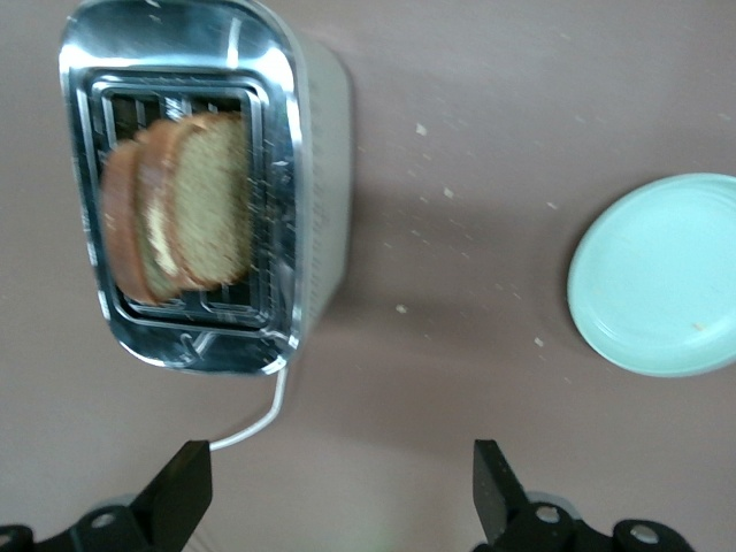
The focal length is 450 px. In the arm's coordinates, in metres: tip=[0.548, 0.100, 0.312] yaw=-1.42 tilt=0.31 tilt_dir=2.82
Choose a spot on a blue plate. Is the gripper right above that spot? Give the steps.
Blue plate: at (652, 270)
Where the gripper would land: (404, 232)
Offset right in the image: about 0.241 m
Offset up in the image: about -0.034 m
Image right, in the arm's axes = (cos(yaw), sin(yaw)) = (cos(-1.42), sin(-1.42)) = (0.150, -0.989)
Image up, in the arm's axes = (-sin(yaw), cos(yaw)) = (0.989, 0.150)
Move = offset right * image right + offset up * image up = 0.241 * (0.150, -0.989) + (-0.034) * (0.989, 0.150) = (0.003, -0.243) m
Target = tip + move = (0.548, 0.100) + (0.003, -0.243) = (0.551, -0.143) m
Distance to move = sqrt(0.003^2 + (-0.243)^2) = 0.243 m
Lined up (within 0.02 m)? 0.243 >= 0.02, so no
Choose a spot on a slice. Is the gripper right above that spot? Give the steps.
Slice: at (139, 276)
Where the gripper would land: (404, 232)
Offset right in the image: about -0.145 m
Offset up in the image: about 0.026 m (measured parallel to the ground, though from here the point appears below the landing spot)
Image right, in the arm's axes = (cos(yaw), sin(yaw)) = (cos(-1.42), sin(-1.42)) = (0.150, -0.989)
Image up, in the arm's axes = (-sin(yaw), cos(yaw)) = (0.989, 0.150)
Move = offset right * image right + offset up * image up = -0.145 * (0.150, -0.989) + 0.026 * (0.989, 0.150) = (0.004, 0.147) m
Target = tip + move = (0.548, 0.100) + (0.004, 0.147) = (0.552, 0.247) m
Distance to move = sqrt(0.004^2 + 0.147^2) = 0.147 m
Lined up (within 0.02 m)? 0.147 >= 0.02, so no
